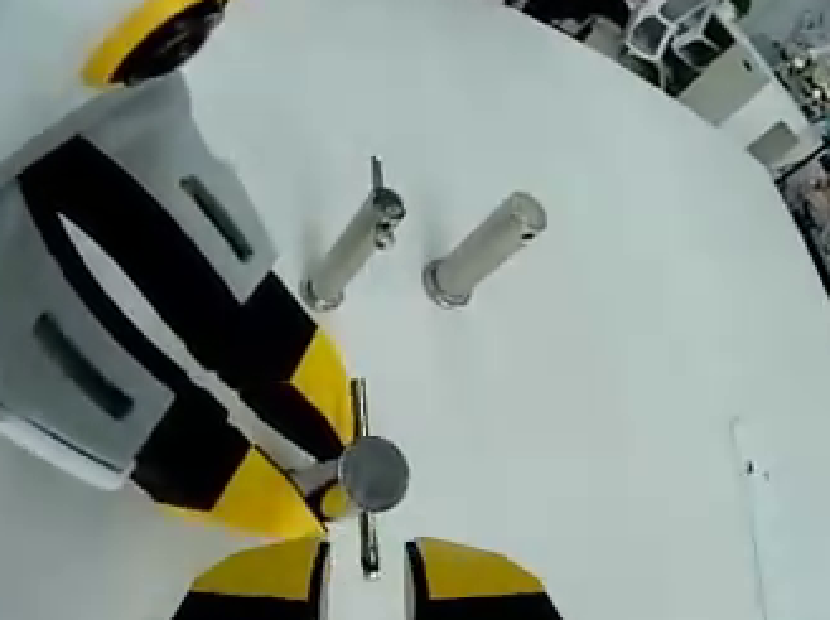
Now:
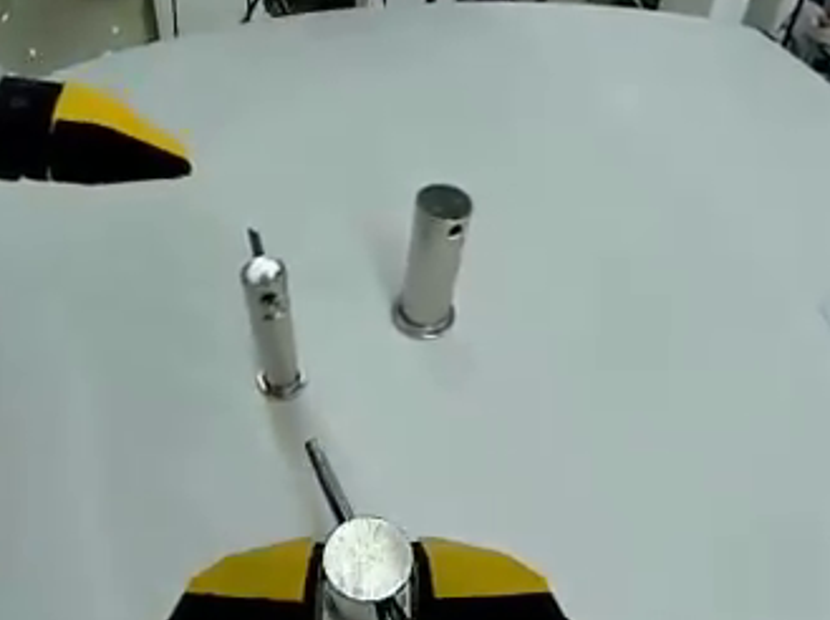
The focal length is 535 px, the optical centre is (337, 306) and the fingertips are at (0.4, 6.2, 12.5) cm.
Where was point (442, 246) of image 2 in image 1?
[505, 243]
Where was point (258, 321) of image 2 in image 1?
[359, 241]
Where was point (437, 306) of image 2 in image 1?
[464, 284]
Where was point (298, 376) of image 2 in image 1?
[341, 297]
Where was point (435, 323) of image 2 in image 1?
[453, 296]
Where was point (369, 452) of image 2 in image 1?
[380, 390]
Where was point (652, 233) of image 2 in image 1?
[631, 303]
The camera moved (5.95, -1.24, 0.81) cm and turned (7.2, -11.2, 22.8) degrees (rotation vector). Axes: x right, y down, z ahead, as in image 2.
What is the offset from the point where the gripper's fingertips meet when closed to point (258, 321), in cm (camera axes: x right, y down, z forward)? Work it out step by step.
Match in image 1: (359, 241)
Lens distortion: small
Corrected for the turn = (359, 241) rotated by (-7.2, 11.2, -22.8) degrees = (448, 282)
Shift in x = 448 − 258 = 190 px
Pixels from centre = 448 − 337 = 111 px
Depth = (focal length × move right − pixels from centre × move ahead) ÷ shift = (535 × 5.95 − 111 × 0.81) ÷ 190 = (3183.25 − 89.91) ÷ 190 = 3093.34 ÷ 190 = 16.3 cm
Right of the camera = (x − centre x) × depth ÷ focal length = (258 − 337) × 16.3 ÷ 535 = -2.4 cm
Down from the camera = (y − centre y) × depth ÷ focal length = (321 − 306) × 16.3 ÷ 535 = 0.5 cm
Offset = (right, down, depth) − fingertips = (-2.4, 0.5, 16.3) − (0.4, 6.2, 12.5) = (-2.8, -5.7, 3.8) cm
Between the fingers? no
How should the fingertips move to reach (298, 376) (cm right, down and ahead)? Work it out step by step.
Match in image 1: (341, 297)
Lens distortion: small
Corrected for the turn = (341, 297) rotated by (-7.2, 11.2, -22.8) degrees = (454, 342)
Shift in x = 454 − 298 = 156 px
Pixels from centre = 454 − 337 = 117 px
Depth = (focal length × move right − pixels from centre × move ahead) ÷ shift = (535 × 5.95 − 117 × 0.81) ÷ 156 = (3183.25 − 94.77) ÷ 156 = 3088.48 ÷ 156 = 19.8 cm
Right of the camera = (x − centre x) × depth ÷ focal length = (298 − 337) × 19.8 ÷ 535 = -1.4 cm
Down from the camera = (y − centre y) × depth ÷ focal length = (376 − 306) × 19.8 ÷ 535 = 2.6 cm
Offset = (right, down, depth) − fingertips = (-1.4, 2.6, 19.8) − (0.4, 6.2, 12.5) = (-1.8, -3.6, 7.3) cm
Between the fingers? no
